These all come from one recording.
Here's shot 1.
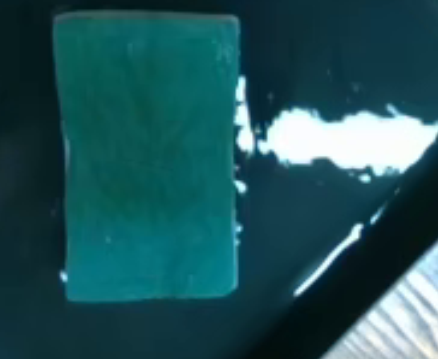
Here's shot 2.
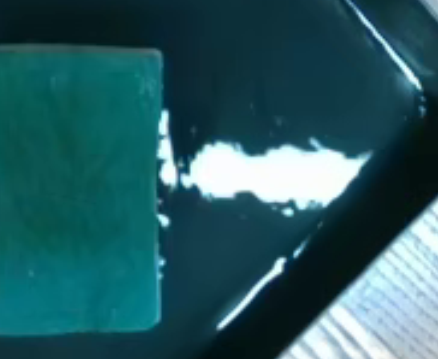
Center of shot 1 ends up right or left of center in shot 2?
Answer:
left
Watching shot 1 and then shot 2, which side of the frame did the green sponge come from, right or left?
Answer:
right
